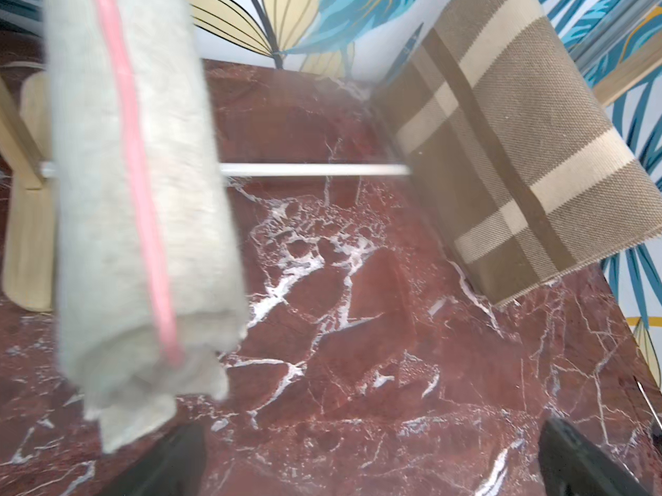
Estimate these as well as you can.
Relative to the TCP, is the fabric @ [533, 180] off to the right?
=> yes
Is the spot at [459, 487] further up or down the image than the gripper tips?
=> down
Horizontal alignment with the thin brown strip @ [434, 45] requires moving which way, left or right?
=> right
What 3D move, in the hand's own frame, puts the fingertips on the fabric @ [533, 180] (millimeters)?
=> right by 169 mm, down by 28 mm and forward by 283 mm
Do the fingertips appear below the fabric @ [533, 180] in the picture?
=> yes
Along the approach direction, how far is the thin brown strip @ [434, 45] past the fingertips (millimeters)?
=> 406 mm
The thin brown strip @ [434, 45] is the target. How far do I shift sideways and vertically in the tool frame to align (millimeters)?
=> right by 79 mm and up by 88 mm
